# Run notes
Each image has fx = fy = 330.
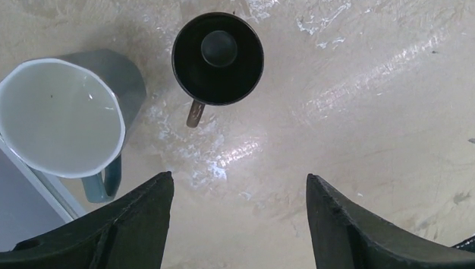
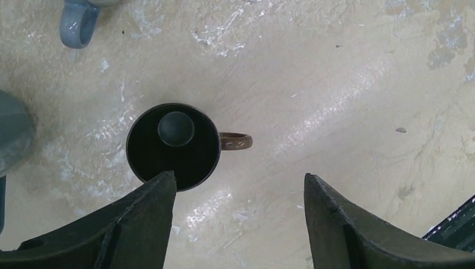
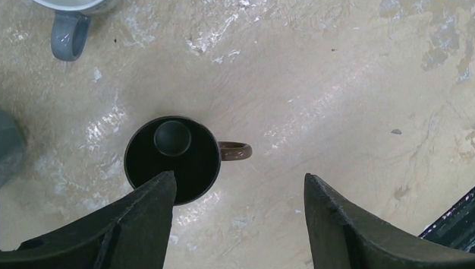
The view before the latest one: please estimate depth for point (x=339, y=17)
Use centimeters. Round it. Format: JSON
{"value_cm": 33}
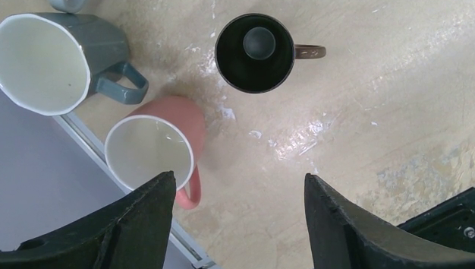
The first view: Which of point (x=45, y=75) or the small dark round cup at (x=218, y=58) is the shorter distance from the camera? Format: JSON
{"value": "point (x=45, y=75)"}
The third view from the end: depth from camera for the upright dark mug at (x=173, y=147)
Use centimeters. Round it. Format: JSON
{"value_cm": 26}
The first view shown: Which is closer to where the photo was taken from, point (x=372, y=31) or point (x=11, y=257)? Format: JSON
{"value": "point (x=11, y=257)"}
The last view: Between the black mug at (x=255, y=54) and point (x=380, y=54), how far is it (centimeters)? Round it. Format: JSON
{"value_cm": 14}
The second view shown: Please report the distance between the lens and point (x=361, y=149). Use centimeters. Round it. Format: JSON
{"value_cm": 36}
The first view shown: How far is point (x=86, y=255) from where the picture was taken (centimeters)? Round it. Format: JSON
{"value_cm": 7}
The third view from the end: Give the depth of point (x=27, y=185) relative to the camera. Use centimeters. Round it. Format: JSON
{"value_cm": 31}
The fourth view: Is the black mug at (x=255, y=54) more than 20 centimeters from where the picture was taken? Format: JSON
{"value": true}
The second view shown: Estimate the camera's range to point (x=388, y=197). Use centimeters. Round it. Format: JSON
{"value_cm": 38}
